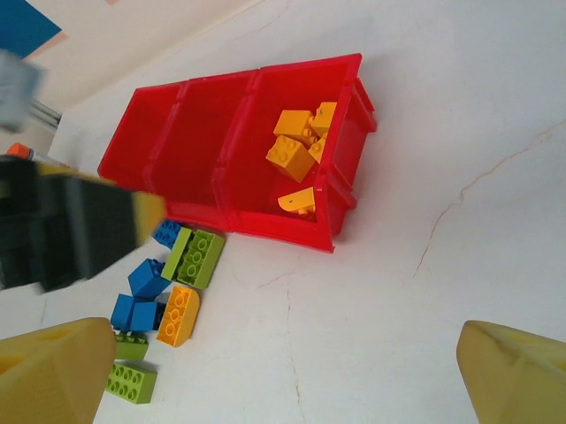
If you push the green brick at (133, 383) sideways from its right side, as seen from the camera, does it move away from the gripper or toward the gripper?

away from the gripper

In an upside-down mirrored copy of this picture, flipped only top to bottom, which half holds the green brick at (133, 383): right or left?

left

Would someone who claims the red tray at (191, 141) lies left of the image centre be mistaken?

no

